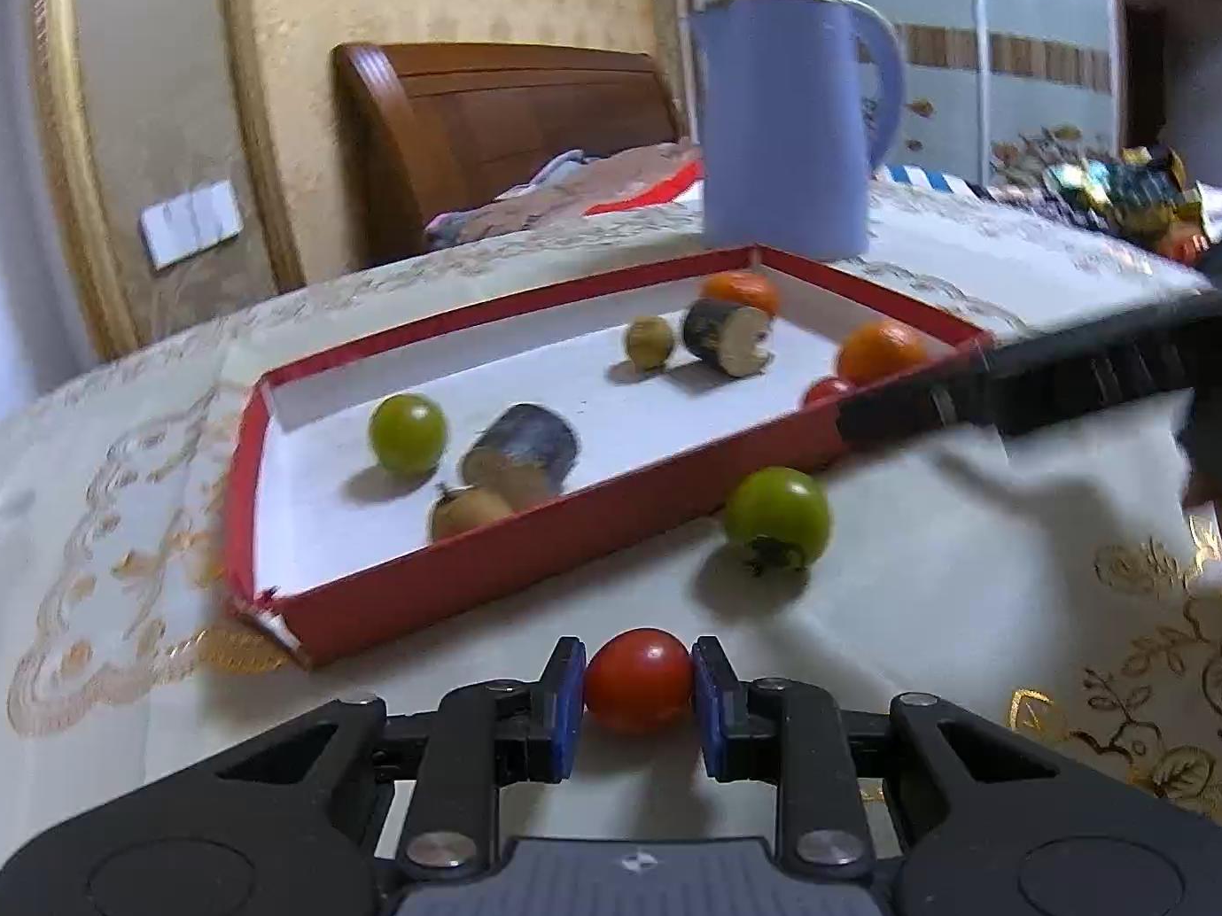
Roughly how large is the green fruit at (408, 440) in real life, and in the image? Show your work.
Physical span: about 3.4 cm
Endpoints: (408, 393), (408, 476)
Span in pixels = 476 - 393 = 83 px
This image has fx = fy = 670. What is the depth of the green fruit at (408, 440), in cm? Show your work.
Depth = focal length * physical span / span in pixels = 670 * 3.4 / 83 = 27.4 cm
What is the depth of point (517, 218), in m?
1.139
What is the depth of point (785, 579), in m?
0.206
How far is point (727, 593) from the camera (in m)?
0.203
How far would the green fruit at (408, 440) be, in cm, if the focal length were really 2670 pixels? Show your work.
Depth = focal length * physical span / span in pixels = 2670 * 3.4 / 83 = 109.4 cm
